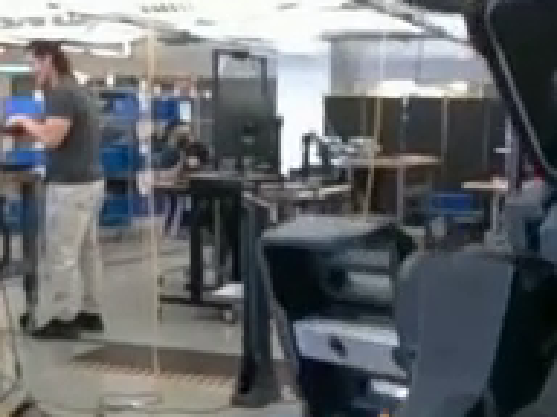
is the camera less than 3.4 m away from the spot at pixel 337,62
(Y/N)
N
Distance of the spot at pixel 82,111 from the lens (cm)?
533.5 cm
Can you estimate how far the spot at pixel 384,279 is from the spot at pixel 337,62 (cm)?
574.0 cm
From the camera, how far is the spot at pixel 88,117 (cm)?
536.0 cm
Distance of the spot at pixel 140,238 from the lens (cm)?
608.7 cm
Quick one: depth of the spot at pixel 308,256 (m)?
0.218 m
